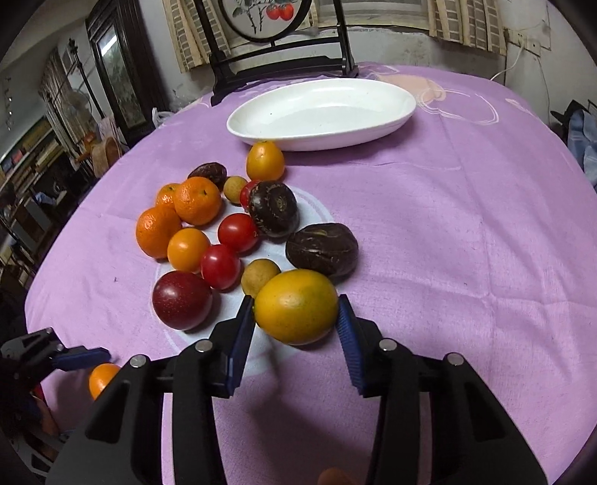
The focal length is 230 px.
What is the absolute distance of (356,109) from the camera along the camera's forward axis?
0.966 feet

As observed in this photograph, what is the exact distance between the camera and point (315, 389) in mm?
104

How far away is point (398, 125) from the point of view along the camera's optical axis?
0.20 meters

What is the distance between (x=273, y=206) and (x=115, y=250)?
211 millimetres

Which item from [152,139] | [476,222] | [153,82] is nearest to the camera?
[476,222]

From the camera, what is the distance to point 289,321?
10.1 centimetres

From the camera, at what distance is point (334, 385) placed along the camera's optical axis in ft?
0.34

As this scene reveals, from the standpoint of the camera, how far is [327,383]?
0.10 meters

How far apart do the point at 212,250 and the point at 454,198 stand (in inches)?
7.47

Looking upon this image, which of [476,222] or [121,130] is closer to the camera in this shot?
[476,222]

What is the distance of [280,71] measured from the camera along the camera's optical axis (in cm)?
45.2

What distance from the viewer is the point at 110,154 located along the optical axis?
1.28 meters

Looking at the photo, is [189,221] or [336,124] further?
[336,124]

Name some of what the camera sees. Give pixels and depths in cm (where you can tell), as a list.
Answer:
- painted round panel [270,9]
- empty white oval dish [321,115]: 29.6 cm
- purple cloth [470,241]: 13.2 cm
- yellow-orange fruit [296,306]: 10.1 cm
- dark red plum [181,299]: 12.1 cm

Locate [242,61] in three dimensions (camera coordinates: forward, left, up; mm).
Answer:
(971, 305, 992)

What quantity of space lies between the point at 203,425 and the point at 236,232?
0.13 meters

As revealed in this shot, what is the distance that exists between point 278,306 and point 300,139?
15.3 cm

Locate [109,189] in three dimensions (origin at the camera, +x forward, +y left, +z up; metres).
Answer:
(0.327, 0.357, 0.100)
